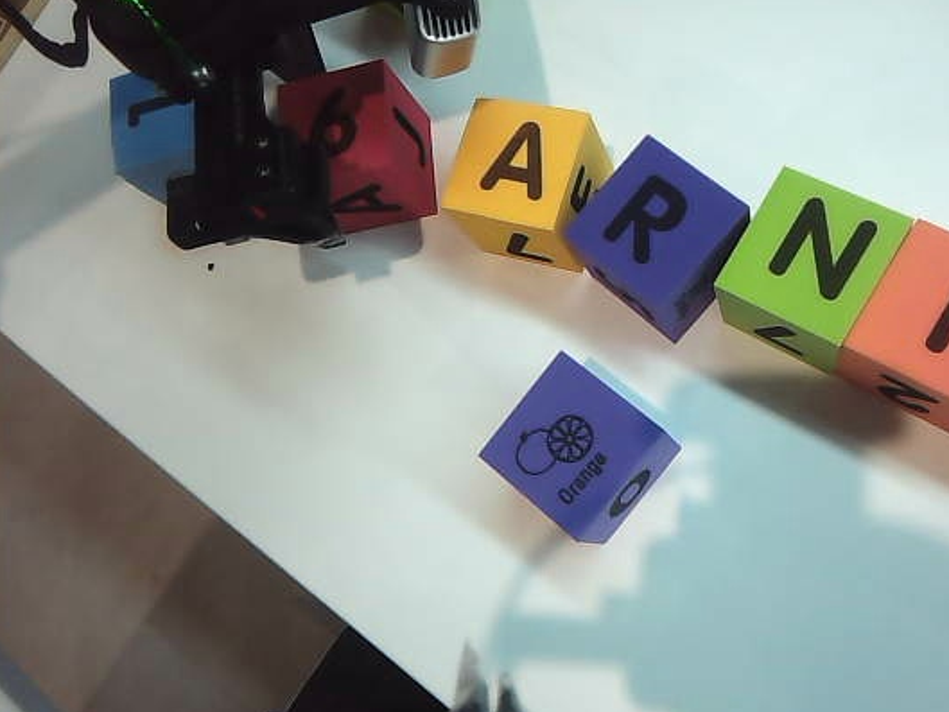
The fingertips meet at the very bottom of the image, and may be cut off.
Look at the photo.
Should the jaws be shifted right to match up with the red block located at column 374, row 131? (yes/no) No
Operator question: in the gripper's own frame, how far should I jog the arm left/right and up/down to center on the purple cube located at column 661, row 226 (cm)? 4.0 cm to the right / 2.8 cm down
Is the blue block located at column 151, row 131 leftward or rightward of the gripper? Left
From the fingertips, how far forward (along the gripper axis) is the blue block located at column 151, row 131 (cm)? 32.7 cm
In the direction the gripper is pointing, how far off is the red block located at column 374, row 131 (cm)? 29.5 cm
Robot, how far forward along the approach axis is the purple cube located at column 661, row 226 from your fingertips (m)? 0.238 m
